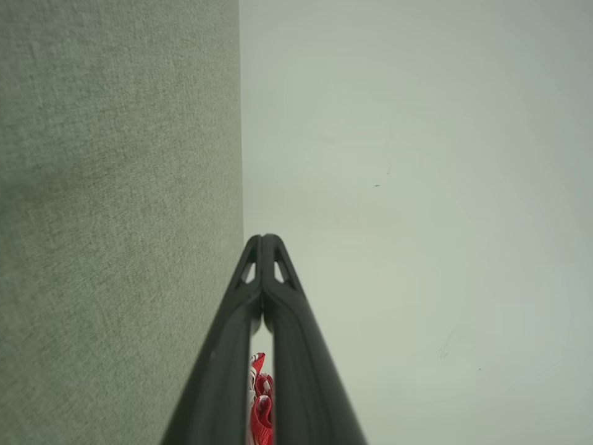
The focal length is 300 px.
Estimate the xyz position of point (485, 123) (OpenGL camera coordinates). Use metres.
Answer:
(0.243, 0.128, -0.410)

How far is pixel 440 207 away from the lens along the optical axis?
45.0 cm

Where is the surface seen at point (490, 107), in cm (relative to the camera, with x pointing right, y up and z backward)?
(24.7, 14.6, -40.4)

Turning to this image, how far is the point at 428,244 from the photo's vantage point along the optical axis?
1.538 feet

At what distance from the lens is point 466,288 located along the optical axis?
18.72 inches

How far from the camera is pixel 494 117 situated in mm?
407

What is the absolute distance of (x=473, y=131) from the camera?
16.29 inches

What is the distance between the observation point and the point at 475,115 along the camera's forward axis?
1.341ft

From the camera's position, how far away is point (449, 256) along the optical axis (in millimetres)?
470

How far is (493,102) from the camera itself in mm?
403

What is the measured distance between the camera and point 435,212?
1.483ft

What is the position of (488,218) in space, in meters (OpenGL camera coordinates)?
(0.262, 0.006, -0.442)
